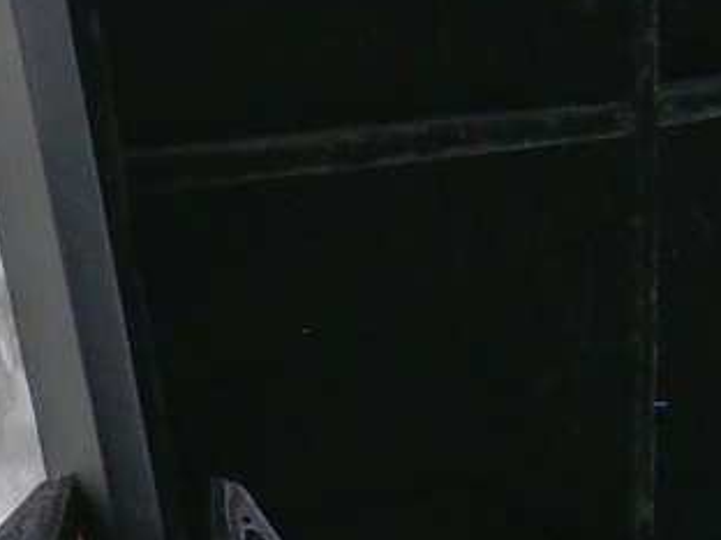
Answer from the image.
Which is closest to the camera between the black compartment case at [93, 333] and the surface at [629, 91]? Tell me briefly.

The black compartment case at [93, 333] is closer.

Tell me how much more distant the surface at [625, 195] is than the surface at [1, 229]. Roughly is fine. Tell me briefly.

My estimate is 2 inches.

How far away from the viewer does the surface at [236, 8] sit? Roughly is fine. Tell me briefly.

7 inches.

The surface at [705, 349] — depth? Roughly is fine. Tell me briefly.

Close to 9 inches.

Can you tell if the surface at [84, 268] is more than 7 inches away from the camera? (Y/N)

N

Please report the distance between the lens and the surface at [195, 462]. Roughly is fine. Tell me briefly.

7 inches, roughly.

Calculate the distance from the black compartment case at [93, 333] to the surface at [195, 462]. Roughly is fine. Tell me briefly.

Roughly 3 inches.

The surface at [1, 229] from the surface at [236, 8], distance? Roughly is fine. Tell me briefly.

Around 2 inches.

